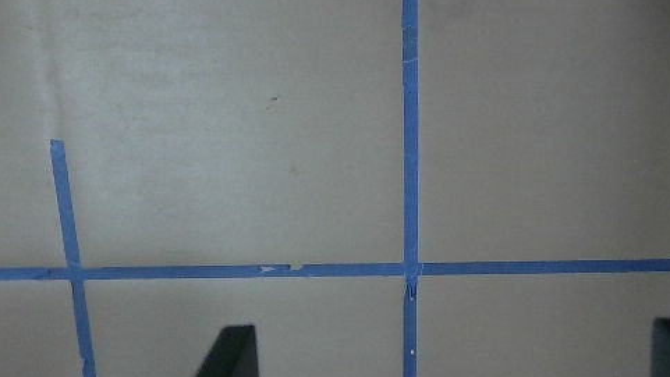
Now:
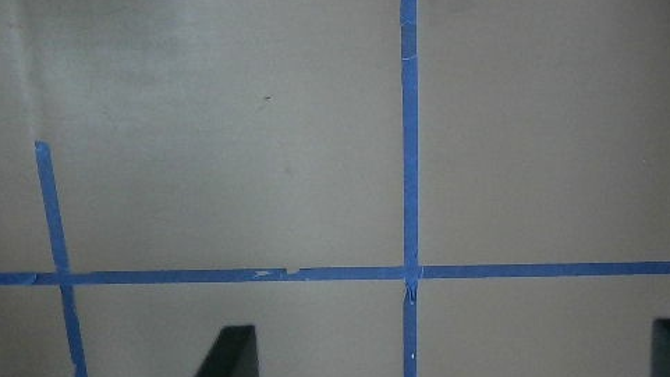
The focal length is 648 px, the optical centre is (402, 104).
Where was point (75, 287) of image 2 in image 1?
[86, 282]
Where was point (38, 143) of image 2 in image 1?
[53, 142]
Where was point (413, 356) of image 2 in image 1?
[412, 353]
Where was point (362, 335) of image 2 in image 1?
[363, 332]
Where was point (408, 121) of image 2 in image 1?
[409, 122]
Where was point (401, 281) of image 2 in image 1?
[401, 278]
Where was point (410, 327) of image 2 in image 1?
[410, 323]
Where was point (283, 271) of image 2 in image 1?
[287, 267]
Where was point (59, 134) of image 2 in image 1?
[73, 132]
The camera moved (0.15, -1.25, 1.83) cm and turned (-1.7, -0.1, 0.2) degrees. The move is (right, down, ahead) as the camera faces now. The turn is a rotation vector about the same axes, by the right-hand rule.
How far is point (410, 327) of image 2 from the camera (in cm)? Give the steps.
Match in image 1: (410, 323)
Lens distortion: small
Without the rotation = (410, 323) rotated by (1.7, 0.1, -0.2) degrees = (412, 302)
Shift in y = 302 − 327 = -25 px
Pixels from centre = 302 − 104 = 198 px
Depth = (focal length × move down − pixels from centre × move ahead) ÷ shift = (648 × (-1.25) − 198 × 1.83) ÷ (-25) = (-810 − 362.34) ÷ (-25) = -1172.34 ÷ (-25) = 46.9 cm
